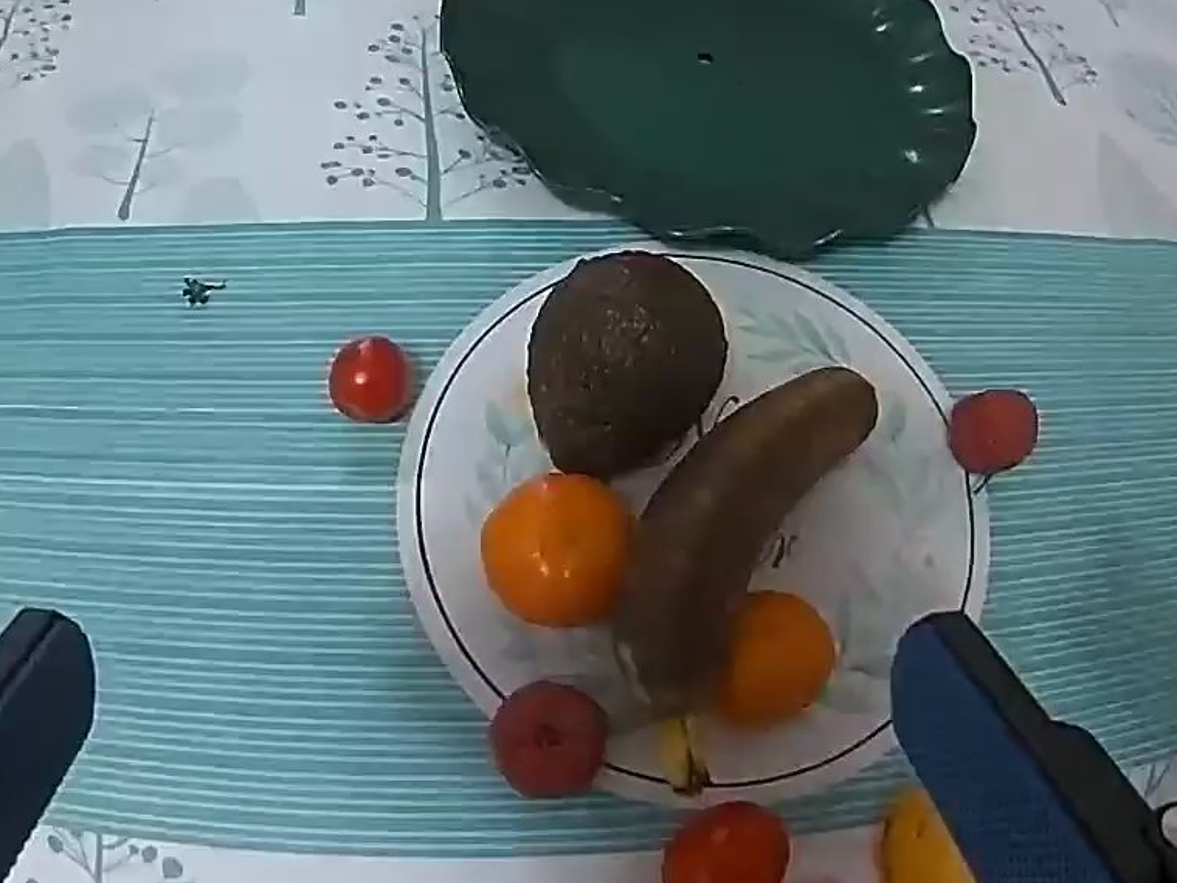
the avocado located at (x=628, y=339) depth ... 0.278 m.
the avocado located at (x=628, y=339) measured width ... 0.063 m.
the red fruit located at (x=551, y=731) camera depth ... 0.239 m.
